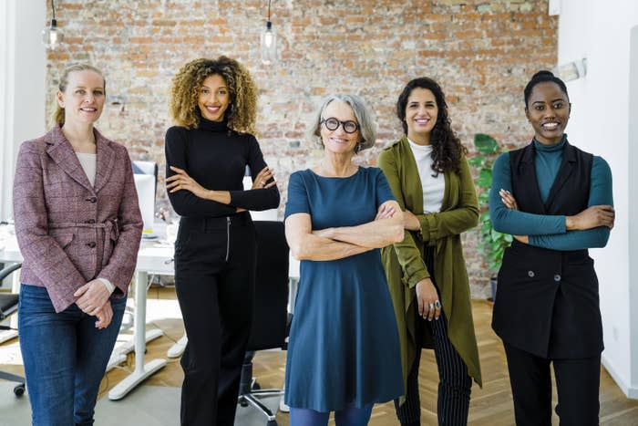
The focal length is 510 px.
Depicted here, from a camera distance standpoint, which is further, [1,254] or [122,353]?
[122,353]

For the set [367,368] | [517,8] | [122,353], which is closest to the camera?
[367,368]

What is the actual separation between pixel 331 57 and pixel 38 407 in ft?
16.1

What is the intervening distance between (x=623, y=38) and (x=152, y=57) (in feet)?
15.9

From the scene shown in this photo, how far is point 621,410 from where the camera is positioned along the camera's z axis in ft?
9.69

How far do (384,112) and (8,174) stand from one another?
4224 mm

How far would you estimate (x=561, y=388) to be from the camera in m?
1.92

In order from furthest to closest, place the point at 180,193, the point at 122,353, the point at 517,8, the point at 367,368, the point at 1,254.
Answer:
the point at 517,8 → the point at 122,353 → the point at 1,254 → the point at 180,193 → the point at 367,368

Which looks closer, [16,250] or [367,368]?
[367,368]

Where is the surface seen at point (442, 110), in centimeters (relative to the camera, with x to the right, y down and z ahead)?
(57, -47, 235)

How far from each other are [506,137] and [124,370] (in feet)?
14.8

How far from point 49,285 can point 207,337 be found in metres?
0.65

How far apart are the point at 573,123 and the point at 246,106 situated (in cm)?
376

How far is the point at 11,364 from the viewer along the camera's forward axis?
3518 millimetres

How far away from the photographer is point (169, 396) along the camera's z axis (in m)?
3.08

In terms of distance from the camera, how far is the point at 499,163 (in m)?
2.11

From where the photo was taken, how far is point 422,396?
10.4 ft

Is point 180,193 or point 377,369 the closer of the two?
point 377,369

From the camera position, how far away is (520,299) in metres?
1.99

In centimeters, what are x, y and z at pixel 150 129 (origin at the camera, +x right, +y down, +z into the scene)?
(-201, -99, 609)

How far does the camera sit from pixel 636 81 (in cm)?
321

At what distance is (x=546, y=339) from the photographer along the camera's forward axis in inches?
74.9

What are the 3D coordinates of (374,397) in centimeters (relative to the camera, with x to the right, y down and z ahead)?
(18, 61, 169)
